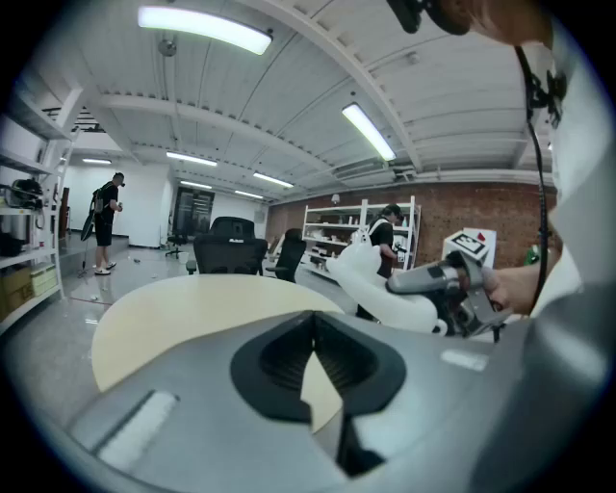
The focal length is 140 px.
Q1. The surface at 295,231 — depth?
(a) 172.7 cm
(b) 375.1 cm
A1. a

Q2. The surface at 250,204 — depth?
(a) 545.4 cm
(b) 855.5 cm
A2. a

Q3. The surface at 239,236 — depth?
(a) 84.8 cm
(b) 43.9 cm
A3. a

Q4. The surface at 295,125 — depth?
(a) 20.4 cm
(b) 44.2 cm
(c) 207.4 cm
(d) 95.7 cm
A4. c

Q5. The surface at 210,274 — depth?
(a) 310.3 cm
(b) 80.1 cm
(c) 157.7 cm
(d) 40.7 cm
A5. b

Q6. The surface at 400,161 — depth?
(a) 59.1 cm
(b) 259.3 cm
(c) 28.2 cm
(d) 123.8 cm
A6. b

